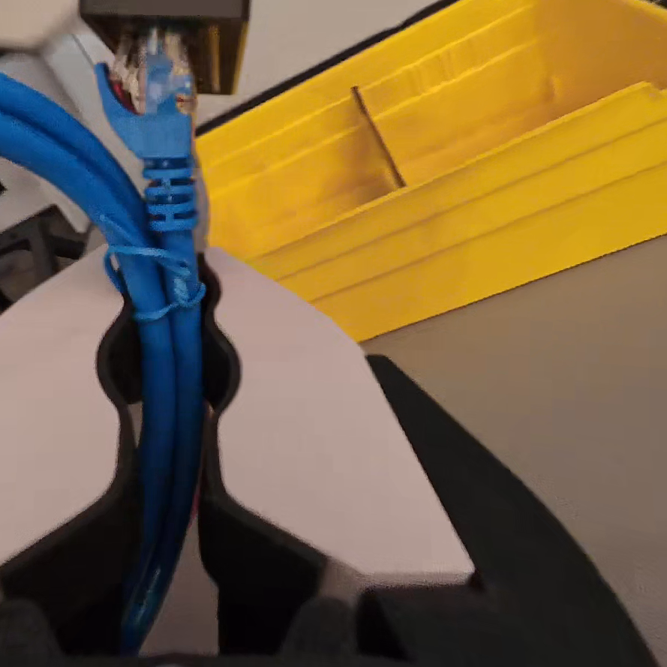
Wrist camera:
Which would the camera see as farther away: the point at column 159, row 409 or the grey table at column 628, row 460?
the grey table at column 628, row 460

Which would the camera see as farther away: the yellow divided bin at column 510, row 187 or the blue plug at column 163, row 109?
the yellow divided bin

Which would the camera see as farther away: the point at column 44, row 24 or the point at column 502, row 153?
the point at column 502, row 153

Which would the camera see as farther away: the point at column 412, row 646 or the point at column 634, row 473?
the point at column 634, row 473

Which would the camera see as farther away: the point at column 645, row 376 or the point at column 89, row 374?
the point at column 645, row 376

